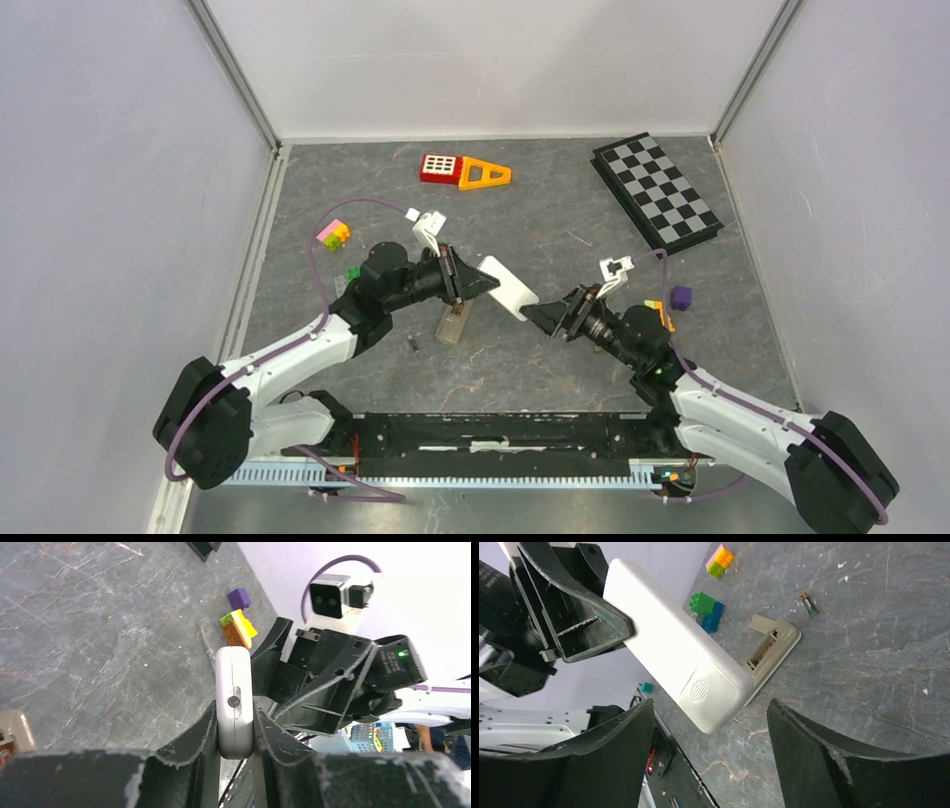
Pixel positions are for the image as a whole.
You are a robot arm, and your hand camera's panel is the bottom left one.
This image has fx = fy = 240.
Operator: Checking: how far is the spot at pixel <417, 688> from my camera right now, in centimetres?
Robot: Around 37.6 centimetres
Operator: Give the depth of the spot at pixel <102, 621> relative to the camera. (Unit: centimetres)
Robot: Around 30.1 centimetres
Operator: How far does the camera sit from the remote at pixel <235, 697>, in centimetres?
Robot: Around 10.9 centimetres
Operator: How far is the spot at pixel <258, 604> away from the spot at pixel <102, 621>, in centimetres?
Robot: Around 41.4 centimetres
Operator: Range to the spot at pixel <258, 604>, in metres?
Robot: Around 0.630 metres
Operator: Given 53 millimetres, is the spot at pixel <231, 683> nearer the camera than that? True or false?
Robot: False
